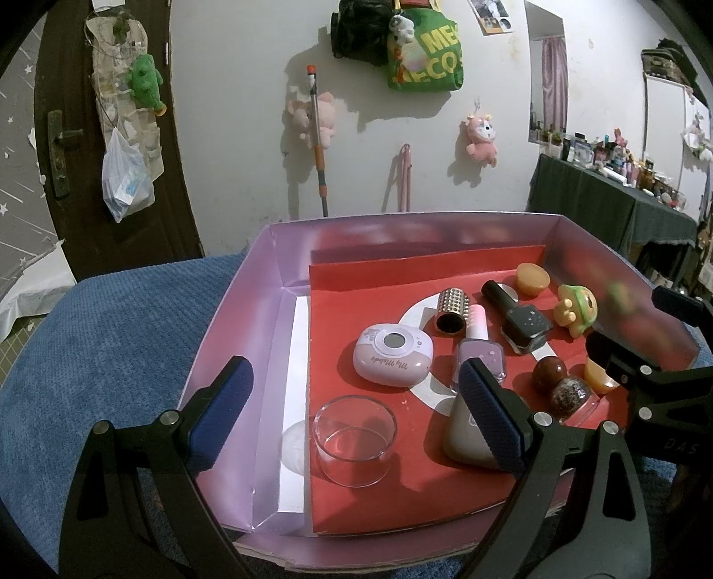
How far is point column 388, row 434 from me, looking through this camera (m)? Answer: about 0.112 m
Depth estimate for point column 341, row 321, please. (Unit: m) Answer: about 0.223 m
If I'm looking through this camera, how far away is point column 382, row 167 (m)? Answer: about 1.167 m
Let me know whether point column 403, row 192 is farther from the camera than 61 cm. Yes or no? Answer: yes
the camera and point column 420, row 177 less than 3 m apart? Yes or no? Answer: yes
